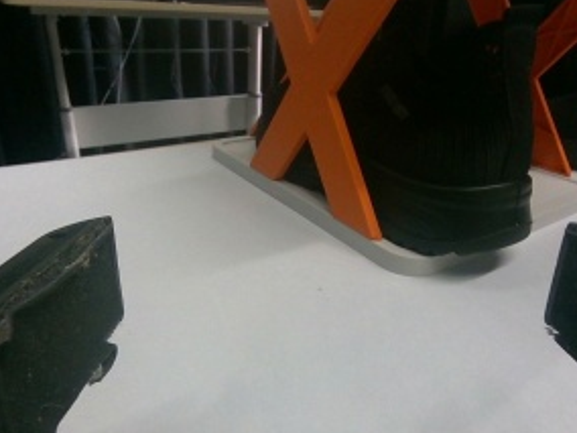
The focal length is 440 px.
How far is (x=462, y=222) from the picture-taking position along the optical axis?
23.2 centimetres

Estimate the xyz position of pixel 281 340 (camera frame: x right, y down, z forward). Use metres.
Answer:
(-0.003, 0.055, 0.194)

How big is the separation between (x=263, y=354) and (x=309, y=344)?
0.021 meters

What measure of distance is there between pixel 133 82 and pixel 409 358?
2.065 meters

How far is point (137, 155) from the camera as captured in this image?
0.420 metres

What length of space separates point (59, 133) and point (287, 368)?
1666mm

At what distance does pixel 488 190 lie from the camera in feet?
0.743

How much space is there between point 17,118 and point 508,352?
169.0cm

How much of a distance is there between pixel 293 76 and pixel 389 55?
6.7 centimetres

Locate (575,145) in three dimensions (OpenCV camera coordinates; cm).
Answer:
(29.8, -7.4, 45.2)

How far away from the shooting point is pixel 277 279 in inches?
9.40

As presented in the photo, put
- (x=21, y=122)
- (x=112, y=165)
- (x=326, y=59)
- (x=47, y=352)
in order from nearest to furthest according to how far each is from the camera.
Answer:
(x=47, y=352) → (x=326, y=59) → (x=112, y=165) → (x=21, y=122)

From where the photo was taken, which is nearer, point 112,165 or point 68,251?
point 68,251

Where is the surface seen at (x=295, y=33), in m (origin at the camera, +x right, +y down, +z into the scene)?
(0.004, -0.115, 0.278)

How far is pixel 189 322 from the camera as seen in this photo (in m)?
0.203

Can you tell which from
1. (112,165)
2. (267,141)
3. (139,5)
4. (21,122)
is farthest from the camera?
(21,122)

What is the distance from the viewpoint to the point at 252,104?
1.921 meters

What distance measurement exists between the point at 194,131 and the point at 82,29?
0.606 meters

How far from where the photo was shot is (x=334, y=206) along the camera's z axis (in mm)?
281

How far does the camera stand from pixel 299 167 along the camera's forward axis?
33.0 centimetres

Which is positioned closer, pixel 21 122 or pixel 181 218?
pixel 181 218

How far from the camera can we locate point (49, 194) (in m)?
0.328

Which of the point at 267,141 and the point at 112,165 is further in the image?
the point at 112,165
